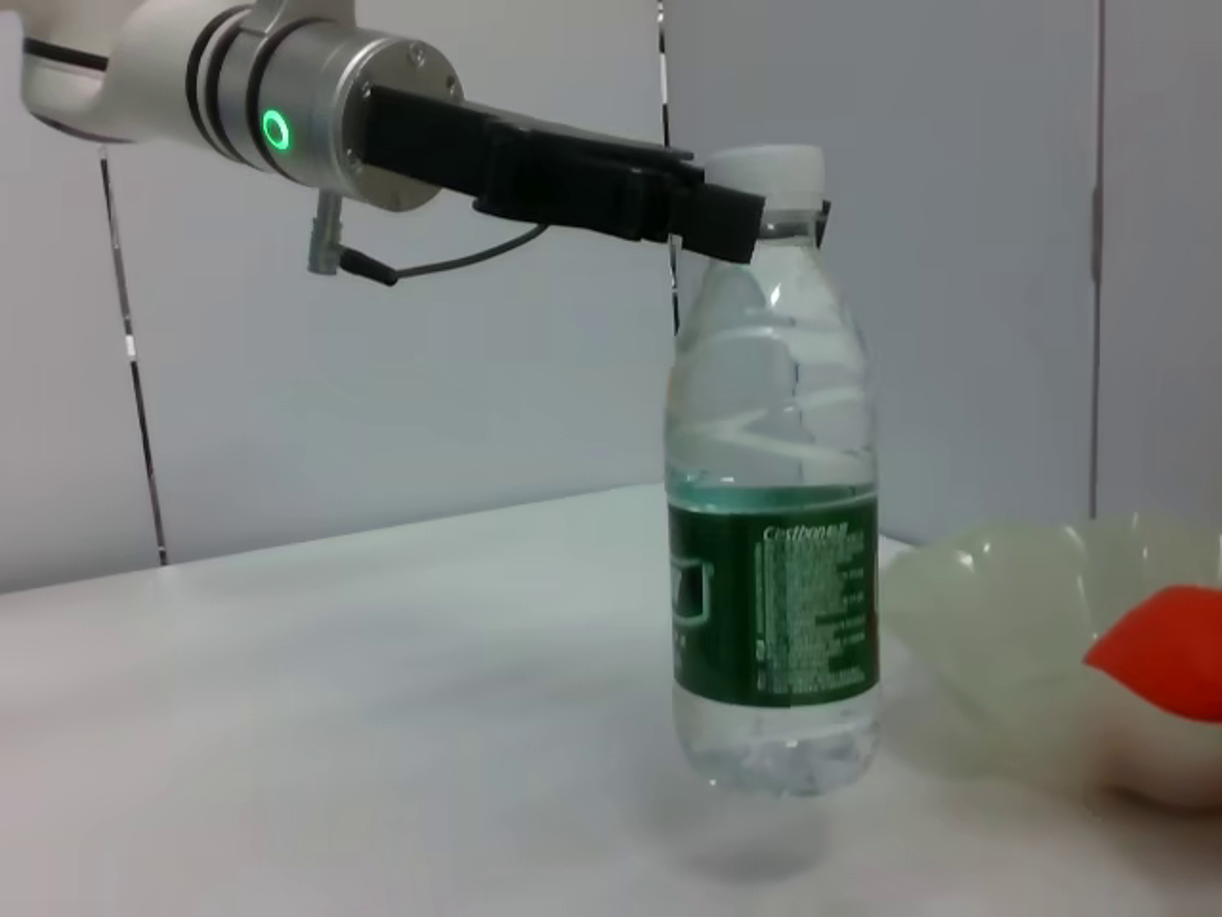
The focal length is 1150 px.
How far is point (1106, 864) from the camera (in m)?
0.362
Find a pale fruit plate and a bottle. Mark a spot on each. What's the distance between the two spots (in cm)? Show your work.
Pale fruit plate: at (1003, 606), depth ~ 51.1 cm
Bottle: at (770, 411), depth ~ 32.2 cm
Difference across the image ~ 14.8 cm
Depth difference = 51.1 - 32.2 = 18.9 cm
Distance = sqrt(difference across the image**2 + depth difference**2) = sqrt(14.8**2 + 18.9**2) = 24.0 cm
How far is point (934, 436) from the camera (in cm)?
69.1
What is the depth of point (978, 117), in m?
0.623
